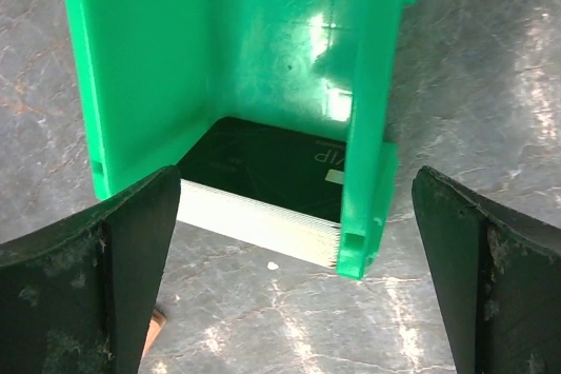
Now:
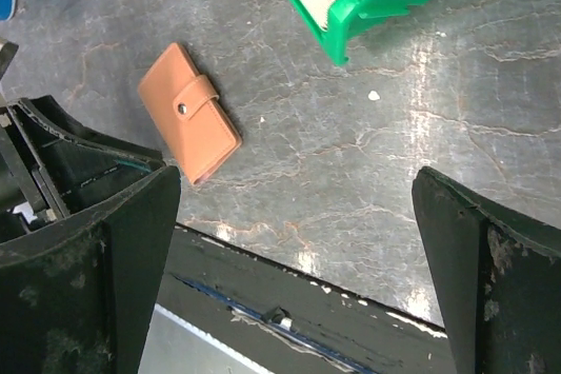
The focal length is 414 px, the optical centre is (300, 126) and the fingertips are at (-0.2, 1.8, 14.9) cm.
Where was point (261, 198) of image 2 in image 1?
[203, 363]
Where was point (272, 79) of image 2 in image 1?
[173, 262]
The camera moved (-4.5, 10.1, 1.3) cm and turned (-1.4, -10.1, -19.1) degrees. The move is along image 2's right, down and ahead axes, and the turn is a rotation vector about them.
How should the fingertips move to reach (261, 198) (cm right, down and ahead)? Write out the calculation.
Same point in image 1: (203, 363)
Lens distortion: small
Without the rotation = (203, 363) rotated by (1.4, 10.1, 19.1) degrees = (211, 310)
Shift in y = 310 - 198 = 112 px
Pixels from centre = 310 - 126 = 184 px
Depth = (focal length · move down - pixels from centre · move ahead) / shift = (414 · 10.1 - 184 · 1.3) / 112 = (4181.4 - 239.2) / 112 = 3942.2 / 112 = 35.2 cm
Right of the camera = (x - centre x) · depth / focal length = (261 - 300) · 35.2 / 414 = -3.3 cm
Down from the camera = (y - centre y) · depth / focal length = (198 - 126) · 35.2 / 414 = 6.1 cm
Offset = (right, down, depth) - fingertips = (-3.3, 6.1, 35.2) - (-0.2, 1.8, 14.9) = (-3.1, 4.3, 20.3) cm
Between the fingers? no
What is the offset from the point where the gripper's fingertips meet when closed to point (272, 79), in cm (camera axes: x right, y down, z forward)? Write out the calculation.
Same point in image 1: (173, 262)
Lens distortion: small
Without the rotation = (173, 262) rotated by (1.4, 10.1, 19.1) degrees = (215, 211)
Shift in y = 211 - 79 = 132 px
Pixels from centre = 211 - 126 = 85 px
Depth = (focal length · move down - pixels from centre · move ahead) / shift = (414 · 10.1 - 85 · 1.3) / 132 = (4181.4 - 110.5) / 132 = 4070.9 / 132 = 30.8 cm
Right of the camera = (x - centre x) · depth / focal length = (272 - 300) · 30.8 / 414 = -2.1 cm
Down from the camera = (y - centre y) · depth / focal length = (79 - 126) · 30.8 / 414 = -3.5 cm
Offset = (right, down, depth) - fingertips = (-2.1, -3.5, 30.8) - (-0.2, 1.8, 14.9) = (-1.9, -5.3, 15.9) cm
Between the fingers? no
